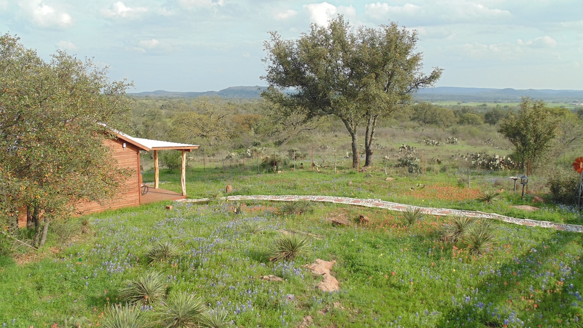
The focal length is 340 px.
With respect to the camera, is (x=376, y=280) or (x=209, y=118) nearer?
(x=376, y=280)

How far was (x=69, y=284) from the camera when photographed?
728 centimetres

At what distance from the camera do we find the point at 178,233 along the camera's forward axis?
10369mm

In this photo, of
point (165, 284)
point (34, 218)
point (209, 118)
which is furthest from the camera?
point (209, 118)

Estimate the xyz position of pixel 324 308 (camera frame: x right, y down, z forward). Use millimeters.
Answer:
(630, 2788, 6533)

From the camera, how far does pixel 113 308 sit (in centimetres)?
611

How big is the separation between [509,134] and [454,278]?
18.6m

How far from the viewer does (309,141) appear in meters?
42.2

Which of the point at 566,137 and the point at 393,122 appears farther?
the point at 393,122

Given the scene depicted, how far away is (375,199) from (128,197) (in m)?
10.8

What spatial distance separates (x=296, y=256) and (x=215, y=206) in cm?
662

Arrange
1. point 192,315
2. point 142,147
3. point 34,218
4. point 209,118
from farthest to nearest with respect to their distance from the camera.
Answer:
1. point 209,118
2. point 142,147
3. point 34,218
4. point 192,315

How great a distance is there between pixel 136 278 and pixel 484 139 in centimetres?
4391

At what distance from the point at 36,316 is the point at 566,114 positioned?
48.4 m

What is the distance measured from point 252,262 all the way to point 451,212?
863 cm

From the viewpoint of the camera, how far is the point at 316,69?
21.1 m

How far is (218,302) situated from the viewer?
6388mm

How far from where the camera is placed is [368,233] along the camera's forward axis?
10.6 metres

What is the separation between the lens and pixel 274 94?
80.6 feet

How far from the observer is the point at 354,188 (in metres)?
17.0

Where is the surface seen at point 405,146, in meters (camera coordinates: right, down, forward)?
(11.31, -1.75, 33.75)

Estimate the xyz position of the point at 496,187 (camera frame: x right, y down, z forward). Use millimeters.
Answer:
(10231, 1194, 16925)

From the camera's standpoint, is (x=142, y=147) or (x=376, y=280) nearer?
(x=376, y=280)
